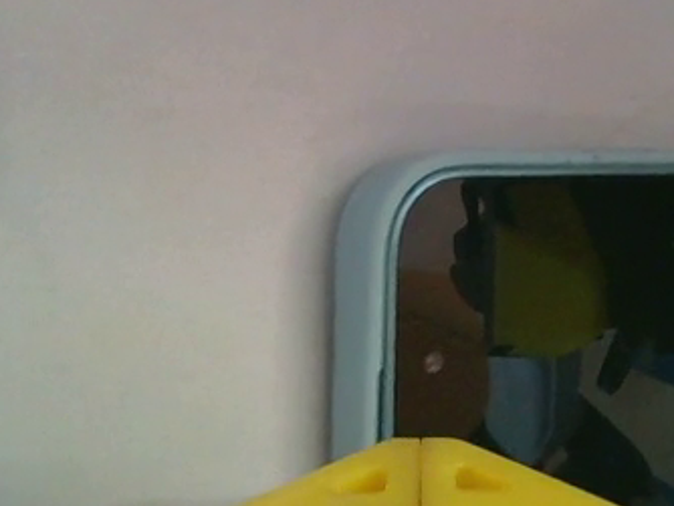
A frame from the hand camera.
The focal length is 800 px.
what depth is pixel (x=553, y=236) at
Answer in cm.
It's roughly 12.2 cm from the lens.
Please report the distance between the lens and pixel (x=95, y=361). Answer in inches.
The camera is 4.1 in from pixel (x=95, y=361).
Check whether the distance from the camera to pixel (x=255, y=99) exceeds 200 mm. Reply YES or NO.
NO
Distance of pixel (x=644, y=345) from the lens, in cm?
Depth: 13.5 cm.
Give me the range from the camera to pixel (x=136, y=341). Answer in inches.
I'd say 4.2 in.
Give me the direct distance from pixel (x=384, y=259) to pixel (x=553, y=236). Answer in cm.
Close to 3.1 cm.
